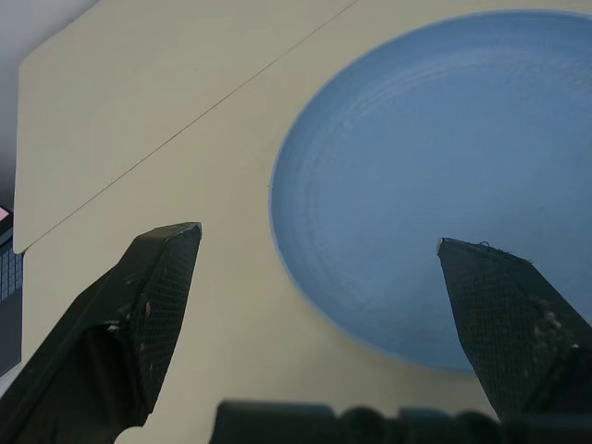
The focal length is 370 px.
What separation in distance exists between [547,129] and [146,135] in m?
0.31

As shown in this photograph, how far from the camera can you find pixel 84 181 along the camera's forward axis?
0.35 meters

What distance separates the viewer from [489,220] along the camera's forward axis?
0.17 metres

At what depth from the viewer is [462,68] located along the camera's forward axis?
0.21m

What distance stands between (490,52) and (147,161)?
27.0cm

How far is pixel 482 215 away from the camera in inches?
6.94

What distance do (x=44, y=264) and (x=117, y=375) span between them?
315 millimetres

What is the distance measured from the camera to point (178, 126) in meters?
0.32

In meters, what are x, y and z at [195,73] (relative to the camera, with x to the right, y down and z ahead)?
(-0.096, -0.145, 0.349)

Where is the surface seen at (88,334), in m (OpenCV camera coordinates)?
(-0.033, 0.018, 0.058)

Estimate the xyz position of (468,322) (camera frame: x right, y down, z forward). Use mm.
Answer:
(42, 24, 87)

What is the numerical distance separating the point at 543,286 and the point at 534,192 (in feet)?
0.41

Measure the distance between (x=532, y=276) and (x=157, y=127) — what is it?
33.2 cm

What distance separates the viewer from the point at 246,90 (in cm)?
30.4

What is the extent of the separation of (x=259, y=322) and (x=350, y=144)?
11.6 centimetres

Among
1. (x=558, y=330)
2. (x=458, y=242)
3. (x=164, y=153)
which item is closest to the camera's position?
(x=558, y=330)

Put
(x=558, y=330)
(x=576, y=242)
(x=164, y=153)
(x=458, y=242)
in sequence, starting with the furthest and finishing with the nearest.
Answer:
(x=164, y=153) > (x=576, y=242) > (x=458, y=242) > (x=558, y=330)

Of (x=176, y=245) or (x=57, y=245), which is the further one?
(x=57, y=245)

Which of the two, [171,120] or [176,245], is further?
[171,120]

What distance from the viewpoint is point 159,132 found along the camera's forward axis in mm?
331

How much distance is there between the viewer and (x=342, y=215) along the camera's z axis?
0.20 m

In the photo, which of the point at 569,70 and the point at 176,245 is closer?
the point at 176,245

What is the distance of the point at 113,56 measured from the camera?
1.482 ft
